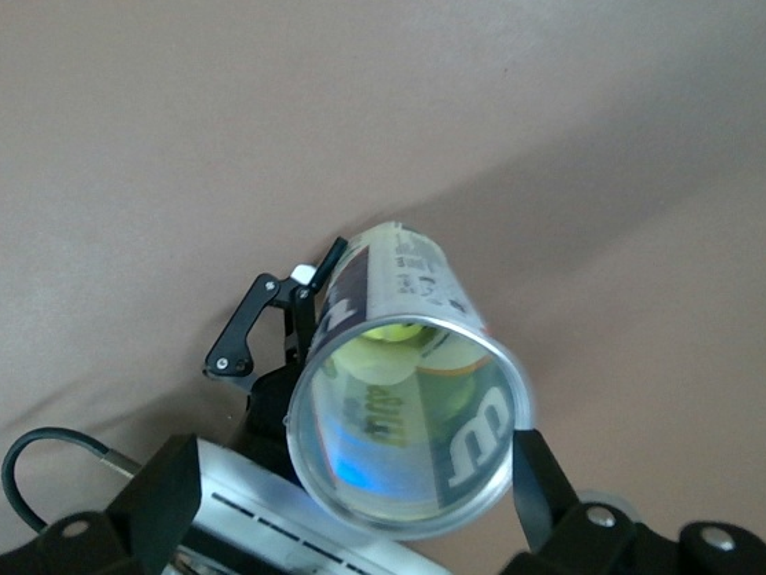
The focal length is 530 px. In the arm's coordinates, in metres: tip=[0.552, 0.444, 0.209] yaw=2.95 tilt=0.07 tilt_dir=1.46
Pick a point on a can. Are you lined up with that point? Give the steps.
Can: at (409, 406)
Spot straight below the gripper: (371, 278)
Error right in the image ≈ 0.019 m
Error up in the image ≈ -0.017 m
Image right, in the arm's axes = (cos(yaw), sin(yaw)) = (cos(2.95), sin(2.95)) = (-0.982, 0.190)
Image up, in the arm's axes = (-sin(yaw), cos(yaw)) = (-0.190, -0.982)
Move = error right · image right + error up · image up = 0.019 · (-0.982, 0.190) + (-0.017) · (-0.190, -0.982) = (-0.015, 0.020) m
Goal = tip + move = (0.552, 0.444) + (-0.015, 0.020) = (0.537, 0.464) m
Distance to move = √((-0.015)² + 0.020²) = 0.025 m
Lined up (within 0.02 m)? 0.025 ≥ 0.02, so no
